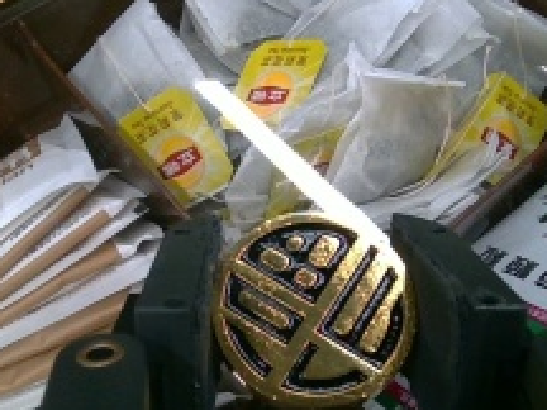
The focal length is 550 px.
Estimate how far from the lens the point at [469, 112] is. Tell me briefly.
Depth: 6.4 inches.
Distance of the point at [170, 340] from the lens? Tell me briefly.
Roughly 2.8 inches.
What's the camera depth reading for the point at [302, 375]? Tell me briefly.
About 3.2 inches from the camera.
What is the distance between the point at [469, 112] and the point at [282, 36], measured point to point? Tell me briefly.
Approximately 2.4 inches.
How far away does the point at [381, 150] sit from the point where this was shot? Tell me briefly.
It's 5.9 inches away.
